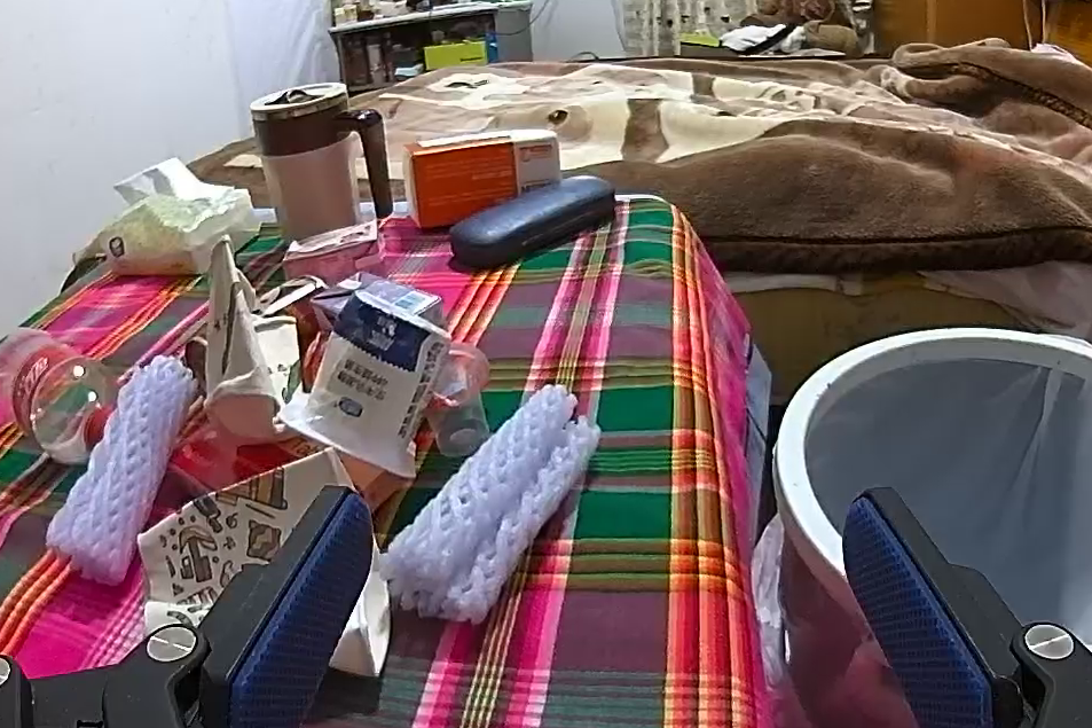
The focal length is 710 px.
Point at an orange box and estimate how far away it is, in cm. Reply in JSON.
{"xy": [455, 173], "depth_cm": 56.2}
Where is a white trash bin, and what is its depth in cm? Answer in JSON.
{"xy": [1060, 474], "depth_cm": 34.2}
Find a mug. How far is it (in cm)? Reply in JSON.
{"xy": [303, 126], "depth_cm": 51.8}
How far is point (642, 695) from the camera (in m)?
0.19
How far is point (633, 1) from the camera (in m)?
2.67
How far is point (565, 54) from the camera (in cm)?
286.8
